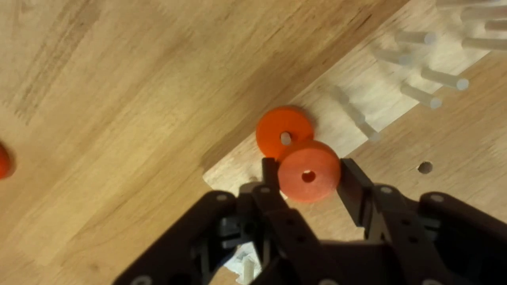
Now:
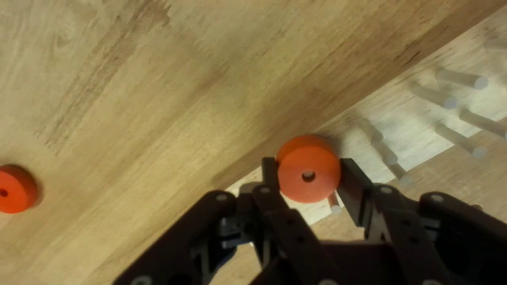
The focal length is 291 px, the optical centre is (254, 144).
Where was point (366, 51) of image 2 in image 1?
[322, 15]
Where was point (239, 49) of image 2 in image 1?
[202, 13]
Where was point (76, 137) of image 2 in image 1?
[46, 105]
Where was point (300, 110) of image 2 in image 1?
[262, 73]
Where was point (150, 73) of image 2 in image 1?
[116, 39]
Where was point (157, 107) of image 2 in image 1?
[124, 73]
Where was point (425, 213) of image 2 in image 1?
on the gripper
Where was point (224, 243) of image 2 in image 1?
on the gripper
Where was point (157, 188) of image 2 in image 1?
[129, 155]
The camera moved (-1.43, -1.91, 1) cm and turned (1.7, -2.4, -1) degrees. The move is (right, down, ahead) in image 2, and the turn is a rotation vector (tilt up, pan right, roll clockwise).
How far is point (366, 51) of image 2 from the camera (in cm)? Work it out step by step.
Same point in image 1: (322, 15)
Lens distortion: small
With the camera's turn undone = (322, 15) rotated by (-1.7, 2.4, 1) degrees = (336, 25)
Shift in x = 336 − 366 = -30 px
Pixels from centre = 336 − 254 = 82 px
Depth = (focal length × move right − pixels from centre × move ahead) / shift = (291 × (-1.43) − 82 × 1) / (-30) = (-416.13 − 82) / (-30) = -498.13 / (-30) = 16.6 cm
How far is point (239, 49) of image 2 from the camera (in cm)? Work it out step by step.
Same point in image 1: (202, 13)
Lens distortion: small
With the camera's turn undone = (202, 13) rotated by (-1.7, 2.4, 1) degrees = (217, 23)
Shift in y = 23 − 49 = -26 px
Pixels from centre = 23 − 144 = -121 px
Depth = (focal length × move down − pixels from centre × move ahead) / shift = (291 × (-1.91) − (-121) × 1) / (-26) = (-555.81 − (-121)) / (-26) = -434.81 / (-26) = 16.7 cm
